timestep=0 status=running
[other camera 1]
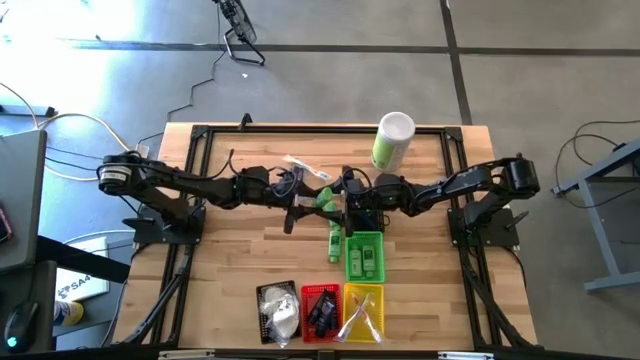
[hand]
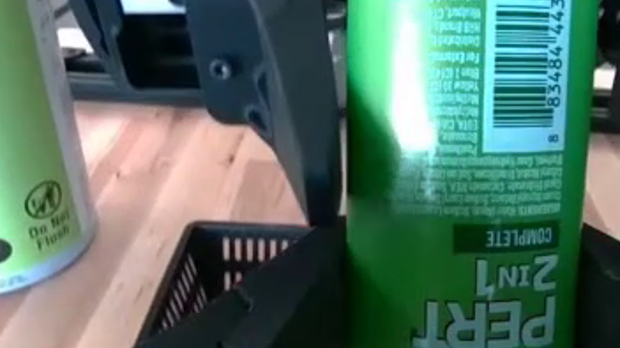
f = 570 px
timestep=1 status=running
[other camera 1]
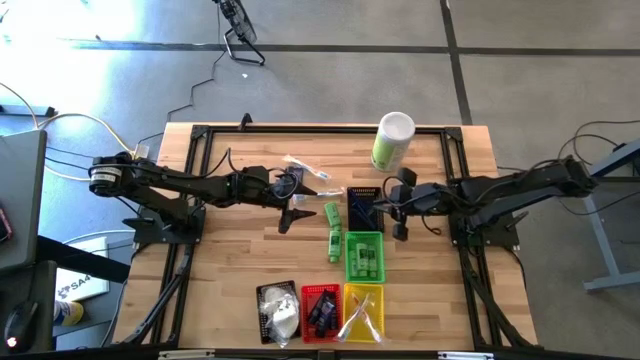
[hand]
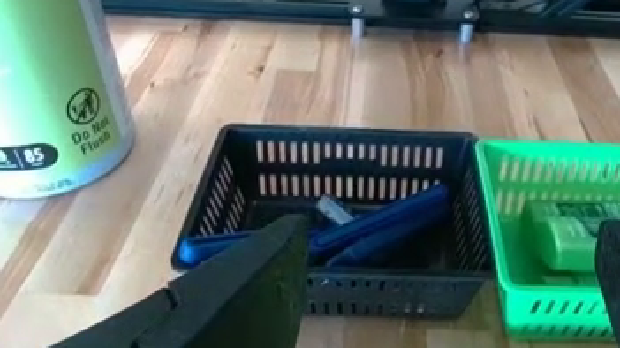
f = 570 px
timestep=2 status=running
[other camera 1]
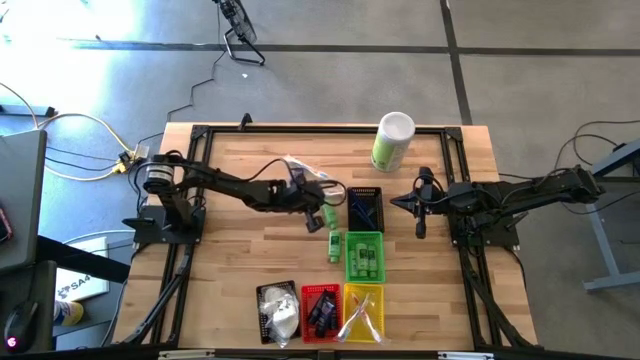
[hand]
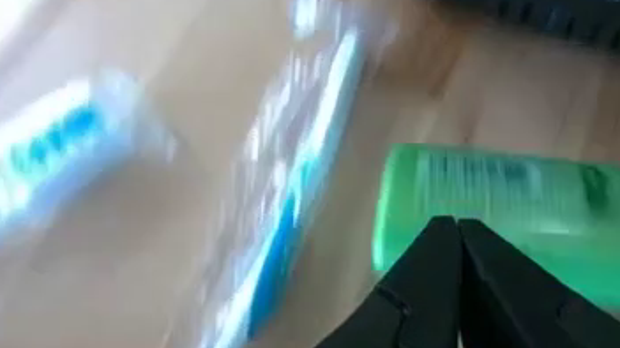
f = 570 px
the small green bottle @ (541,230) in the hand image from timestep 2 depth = 129 millimetres
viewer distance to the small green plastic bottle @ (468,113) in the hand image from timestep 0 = 75 millimetres
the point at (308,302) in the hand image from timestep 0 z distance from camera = 75 millimetres
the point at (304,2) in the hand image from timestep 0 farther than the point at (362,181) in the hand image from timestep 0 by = 21 millimetres
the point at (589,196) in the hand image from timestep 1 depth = 337 millimetres
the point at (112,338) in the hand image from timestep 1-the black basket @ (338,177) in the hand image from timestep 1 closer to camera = the point at (112,338) in the hand image from timestep 1
